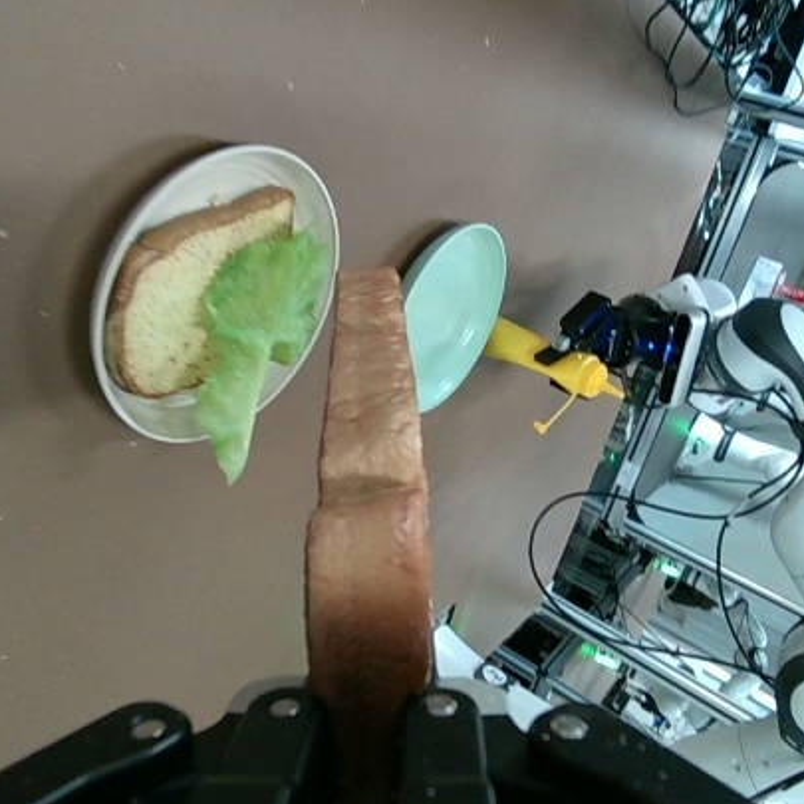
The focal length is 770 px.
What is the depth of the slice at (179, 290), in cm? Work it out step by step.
Physical size ≈ 12.6 cm
Edges: (124, 385), (233, 201)
Size in the image = √((233 − 124)² + (385 − 201)²) = 214 px
Distance from the camera = focal length × physical size / size in the image = 770 × 12.6 / 214 = 45.3 cm
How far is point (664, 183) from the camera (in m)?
1.265
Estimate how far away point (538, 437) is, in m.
1.260
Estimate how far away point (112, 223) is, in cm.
41.6
